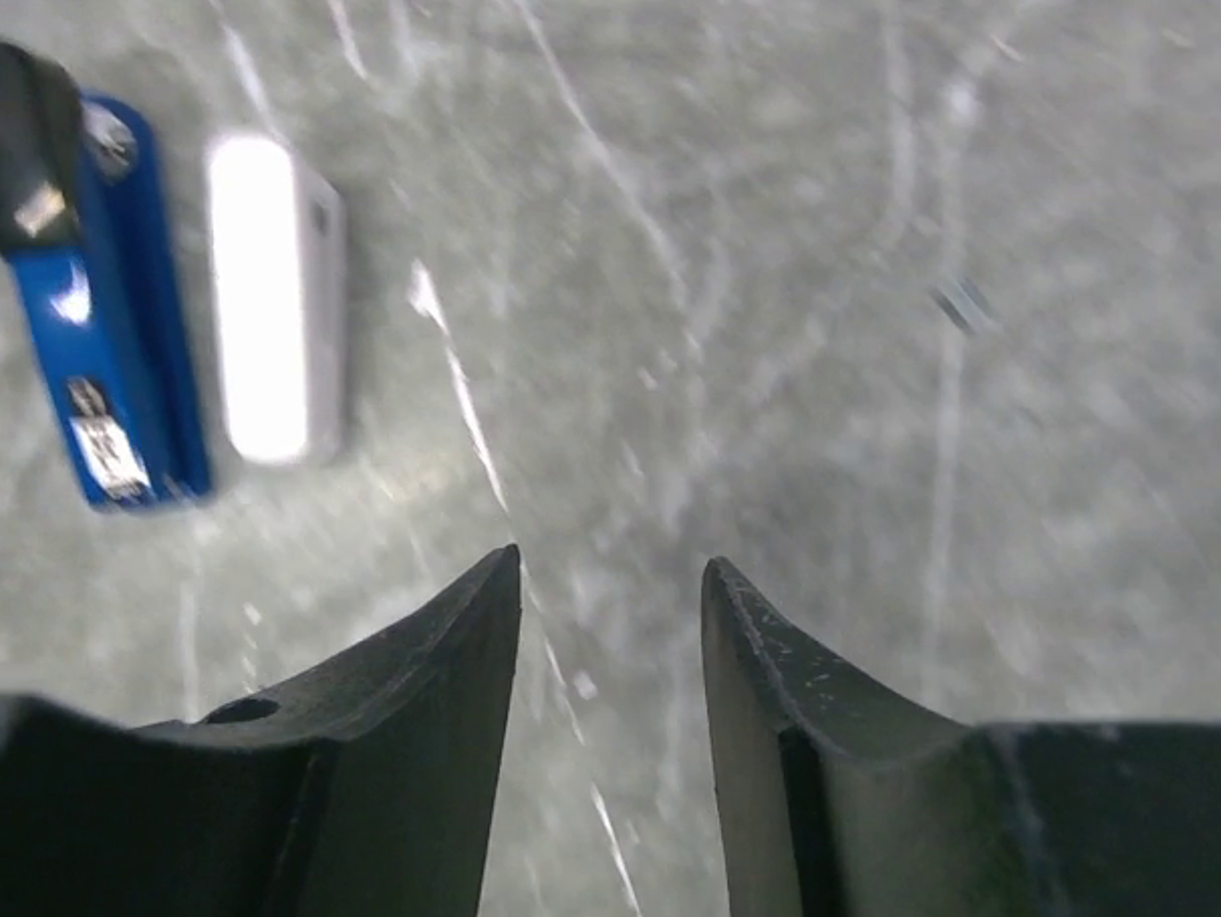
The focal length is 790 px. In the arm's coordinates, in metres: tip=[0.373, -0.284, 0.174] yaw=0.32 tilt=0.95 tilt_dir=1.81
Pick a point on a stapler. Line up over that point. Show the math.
Stapler: at (87, 254)
Going straight down, the gripper lands at: (582, 548)
Gap right in the picture ~ -0.159 m
Gap up in the picture ~ 0.092 m
Picture right, in the arm's axes = (cos(yaw), sin(yaw)) = (cos(0.32), sin(0.32)) = (0.949, 0.315)
Picture up, in the arm's axes = (-sin(yaw), cos(yaw)) = (-0.315, 0.949)
Move = gap right * picture right + gap up * picture up = -0.159 * (0.949, 0.315) + 0.092 * (-0.315, 0.949) = (-0.180, 0.037) m
Target = tip + move = (0.373, -0.284) + (-0.180, 0.037) = (0.193, -0.247) m
Distance to move = sqrt((-0.180)**2 + 0.037**2) = 0.184 m
Lined up before moving (within 0.02 m)? 0.184 >= 0.02, so no
